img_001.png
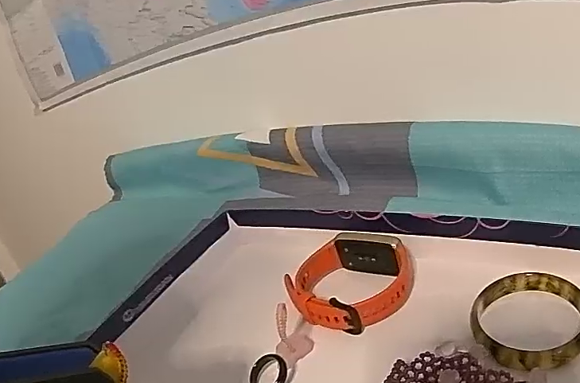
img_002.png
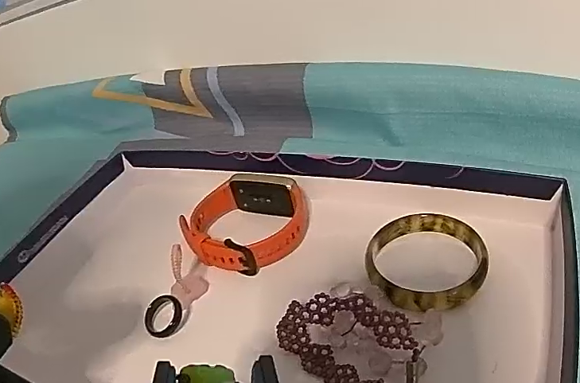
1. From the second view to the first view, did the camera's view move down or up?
Up
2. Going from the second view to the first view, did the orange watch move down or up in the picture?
Down
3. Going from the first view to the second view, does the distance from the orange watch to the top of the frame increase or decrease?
Decrease
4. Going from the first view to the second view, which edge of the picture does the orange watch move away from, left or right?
Right
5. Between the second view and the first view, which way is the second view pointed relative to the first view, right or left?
Right
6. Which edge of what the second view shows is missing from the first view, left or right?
Right
